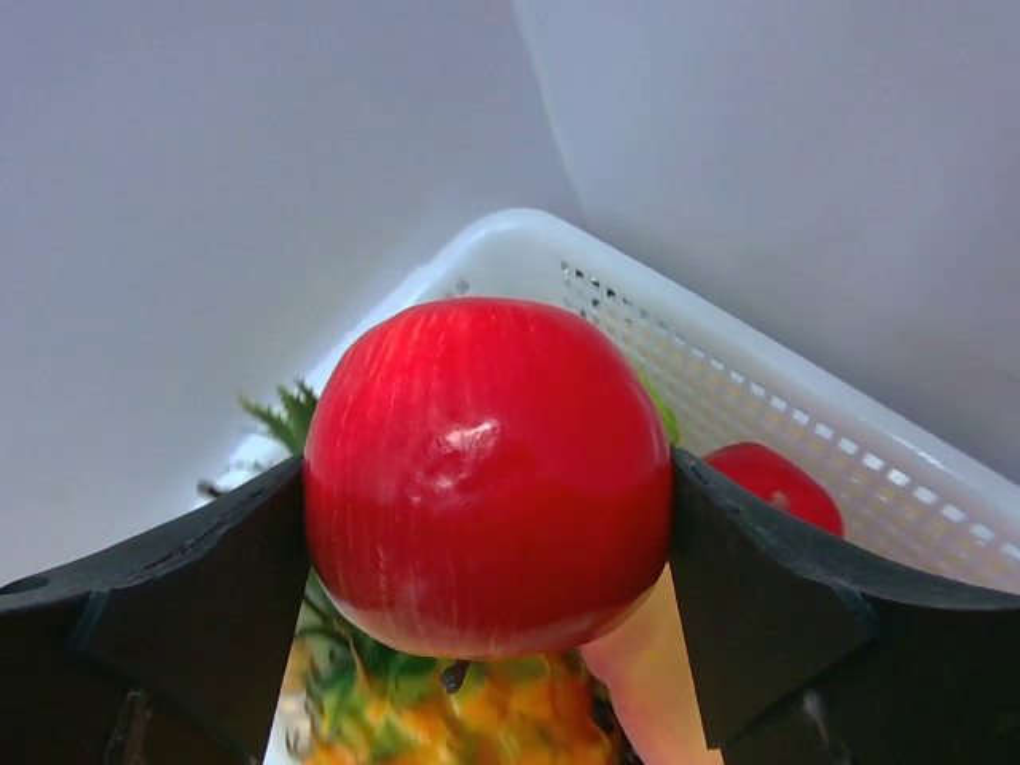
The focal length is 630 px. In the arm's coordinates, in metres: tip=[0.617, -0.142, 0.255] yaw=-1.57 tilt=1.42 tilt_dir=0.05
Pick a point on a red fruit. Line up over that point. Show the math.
Red fruit: pixel (490, 469)
Where the gripper would land: (490, 468)
Error right in the image ~ 0.015 m
Error up in the image ~ -0.018 m
Image right, in the arm's axes = (cos(yaw), sin(yaw)) = (cos(-1.57), sin(-1.57)) = (0.001, -1.000)
Image up, in the arm's axes = (-sin(yaw), cos(yaw)) = (1.000, 0.001)
Move = error right * image right + error up * image up = 0.015 * (0.001, -1.000) + (-0.018) * (1.000, 0.001) = (-0.018, -0.015) m
New position = tip + move = (0.617, -0.142) + (-0.018, -0.015) = (0.599, -0.157) m
Length of the move = sqrt((-0.018)**2 + (-0.015)**2) = 0.023 m
Lined up already (within 0.02 m)? 0.023 >= 0.02, so no
